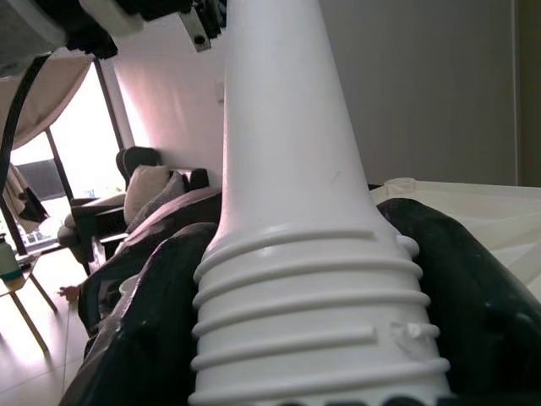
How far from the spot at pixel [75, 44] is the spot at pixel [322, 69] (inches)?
Straight line: 5.6 in.
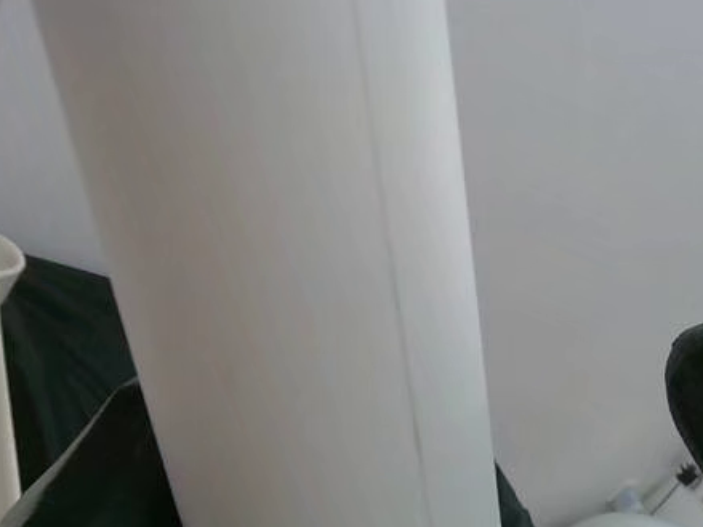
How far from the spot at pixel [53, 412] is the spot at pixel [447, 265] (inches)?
Straight line: 16.9 in.
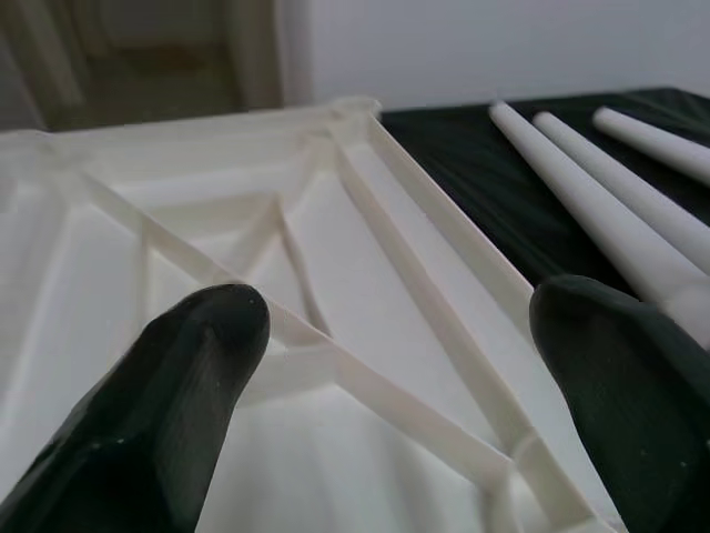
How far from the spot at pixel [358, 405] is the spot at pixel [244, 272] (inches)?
Straight line: 4.2 in.
